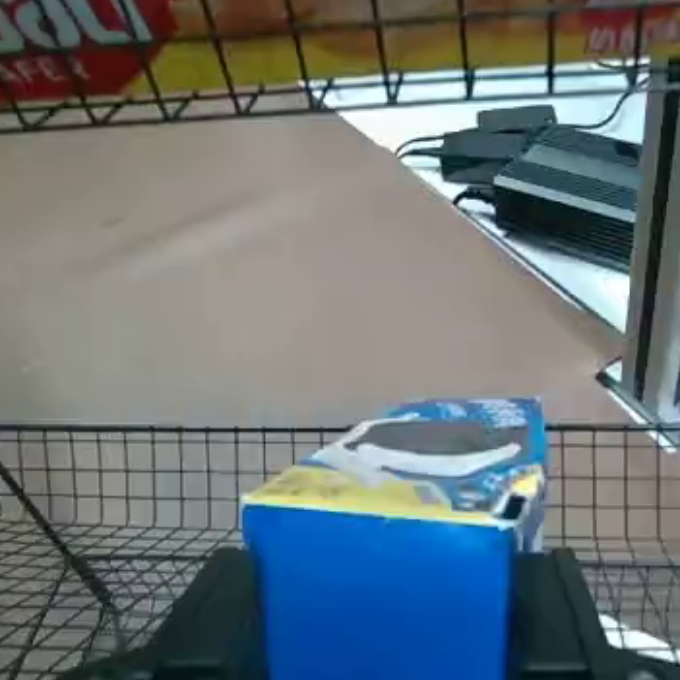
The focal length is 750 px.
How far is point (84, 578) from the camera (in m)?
0.44
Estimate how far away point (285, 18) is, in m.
0.12
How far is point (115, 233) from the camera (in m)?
0.78
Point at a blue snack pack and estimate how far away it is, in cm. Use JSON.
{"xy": [382, 543], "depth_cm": 12.2}
